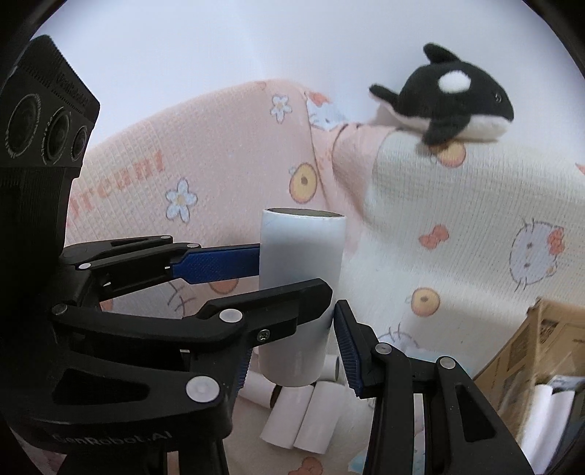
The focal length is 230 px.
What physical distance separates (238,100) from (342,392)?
478 mm

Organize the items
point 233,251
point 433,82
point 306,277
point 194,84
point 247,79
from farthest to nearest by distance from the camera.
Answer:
1. point 247,79
2. point 194,84
3. point 433,82
4. point 233,251
5. point 306,277

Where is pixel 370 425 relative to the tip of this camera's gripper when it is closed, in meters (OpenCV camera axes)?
(0.098, 0.198, 0.083)

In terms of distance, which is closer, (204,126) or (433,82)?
(433,82)

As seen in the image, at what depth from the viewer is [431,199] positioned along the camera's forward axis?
28.7cm

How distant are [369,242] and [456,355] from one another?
0.866ft

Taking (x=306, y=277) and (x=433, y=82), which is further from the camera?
(x=433, y=82)

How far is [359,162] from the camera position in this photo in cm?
32.5

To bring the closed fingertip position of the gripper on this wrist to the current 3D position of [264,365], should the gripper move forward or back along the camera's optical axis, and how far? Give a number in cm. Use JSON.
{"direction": "back", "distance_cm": 2.3}

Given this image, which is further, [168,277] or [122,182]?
[122,182]

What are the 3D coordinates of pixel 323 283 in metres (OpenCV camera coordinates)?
(0.011, 0.015, 0.088)

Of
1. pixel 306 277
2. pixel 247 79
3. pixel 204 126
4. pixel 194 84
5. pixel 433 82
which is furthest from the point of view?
pixel 247 79

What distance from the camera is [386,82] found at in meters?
0.308

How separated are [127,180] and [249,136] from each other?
8.41 inches

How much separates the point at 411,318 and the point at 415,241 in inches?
5.18

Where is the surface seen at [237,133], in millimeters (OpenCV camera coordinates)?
(-94, -189, 332)

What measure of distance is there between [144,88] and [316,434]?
62.6 cm

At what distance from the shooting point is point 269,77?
446 mm

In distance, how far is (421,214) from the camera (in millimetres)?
314

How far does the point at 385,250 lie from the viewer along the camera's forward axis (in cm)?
40.3

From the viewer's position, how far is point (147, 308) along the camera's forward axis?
25.9cm

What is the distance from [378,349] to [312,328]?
0.118 feet

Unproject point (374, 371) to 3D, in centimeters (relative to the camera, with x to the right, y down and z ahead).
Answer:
(2.9, 4.5, 6.8)

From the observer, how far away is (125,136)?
8.31 inches

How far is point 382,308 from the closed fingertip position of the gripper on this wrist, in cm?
27.6

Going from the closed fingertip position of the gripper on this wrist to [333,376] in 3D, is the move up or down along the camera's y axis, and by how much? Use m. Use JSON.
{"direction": "down", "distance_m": 0.137}

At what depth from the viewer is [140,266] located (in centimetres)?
9.2
